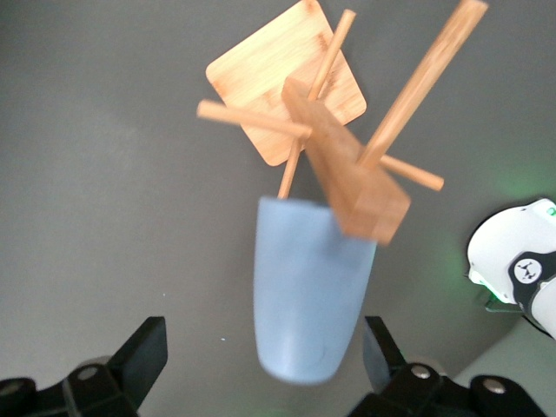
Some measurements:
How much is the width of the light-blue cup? 0.068 metres
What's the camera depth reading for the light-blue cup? 0.188 metres
